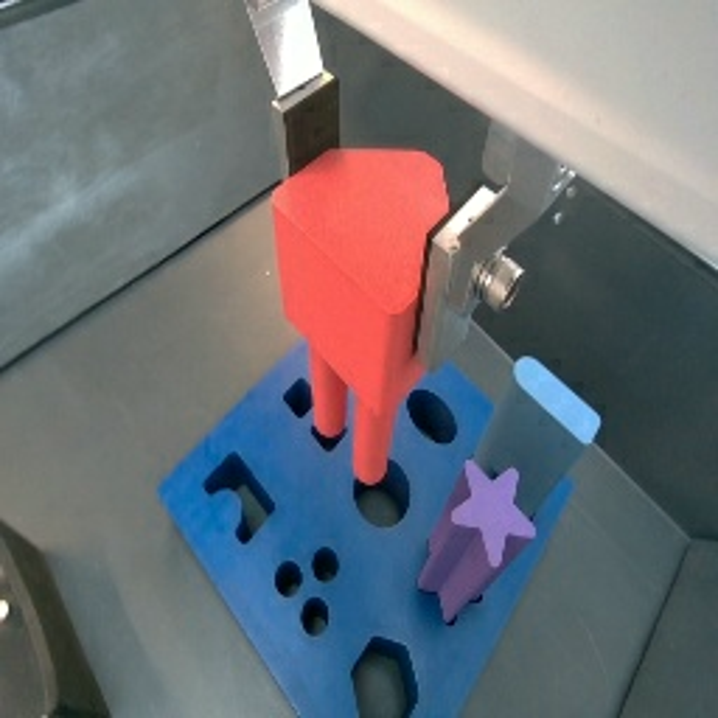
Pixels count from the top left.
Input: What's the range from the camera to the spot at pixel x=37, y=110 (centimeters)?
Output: 42.4cm
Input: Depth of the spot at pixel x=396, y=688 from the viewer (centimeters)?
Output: 31.6cm
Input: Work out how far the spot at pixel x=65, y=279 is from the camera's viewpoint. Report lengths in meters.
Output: 0.437m
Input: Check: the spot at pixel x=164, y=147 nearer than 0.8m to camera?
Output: yes
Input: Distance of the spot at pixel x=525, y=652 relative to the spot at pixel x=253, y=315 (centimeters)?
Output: 33.6cm
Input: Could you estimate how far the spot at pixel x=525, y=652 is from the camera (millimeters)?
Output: 333mm
